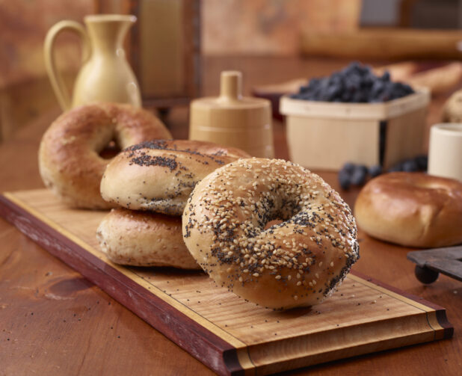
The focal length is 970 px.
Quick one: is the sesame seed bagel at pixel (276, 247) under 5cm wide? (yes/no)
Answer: no
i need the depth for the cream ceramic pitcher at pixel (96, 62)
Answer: Around 96.6cm.
